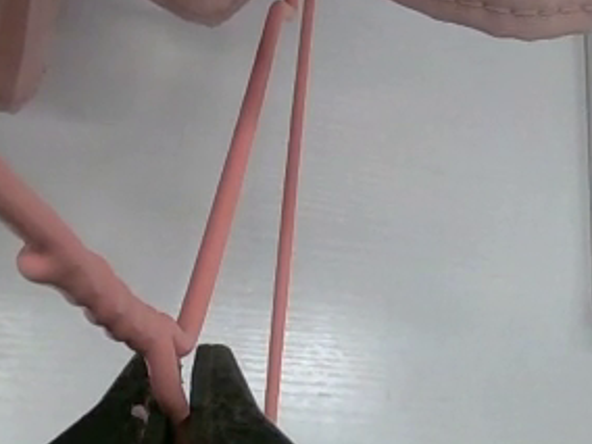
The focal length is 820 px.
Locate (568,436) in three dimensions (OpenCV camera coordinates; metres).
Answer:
(0.115, 0.091, 0.352)

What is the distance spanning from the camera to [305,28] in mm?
352

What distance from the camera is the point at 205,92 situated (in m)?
0.34

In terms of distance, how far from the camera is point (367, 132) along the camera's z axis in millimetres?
356

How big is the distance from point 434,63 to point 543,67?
0.186 feet

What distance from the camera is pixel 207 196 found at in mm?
324

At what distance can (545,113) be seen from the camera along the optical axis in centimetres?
39.1

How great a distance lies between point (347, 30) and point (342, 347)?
0.456 feet

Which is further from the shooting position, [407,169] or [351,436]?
[407,169]

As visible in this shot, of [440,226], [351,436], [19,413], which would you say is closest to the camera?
[19,413]

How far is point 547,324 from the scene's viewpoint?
1.188 ft

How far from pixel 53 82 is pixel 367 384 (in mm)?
172

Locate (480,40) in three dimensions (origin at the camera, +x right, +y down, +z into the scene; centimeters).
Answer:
(8.4, -8.3, 38.8)

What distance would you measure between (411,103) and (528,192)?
0.07m

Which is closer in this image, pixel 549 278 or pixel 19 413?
pixel 19 413

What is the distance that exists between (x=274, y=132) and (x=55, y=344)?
0.406 ft

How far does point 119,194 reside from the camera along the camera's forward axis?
0.31 m

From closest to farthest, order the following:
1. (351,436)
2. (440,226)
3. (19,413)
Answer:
(19,413)
(351,436)
(440,226)

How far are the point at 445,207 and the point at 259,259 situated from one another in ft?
0.29

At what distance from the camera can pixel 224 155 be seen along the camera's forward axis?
330 mm

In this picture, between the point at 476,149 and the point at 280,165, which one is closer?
the point at 280,165

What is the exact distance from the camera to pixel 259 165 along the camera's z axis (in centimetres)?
33.5

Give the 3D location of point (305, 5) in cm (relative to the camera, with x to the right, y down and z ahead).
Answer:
(0.3, -9.2, 35.4)
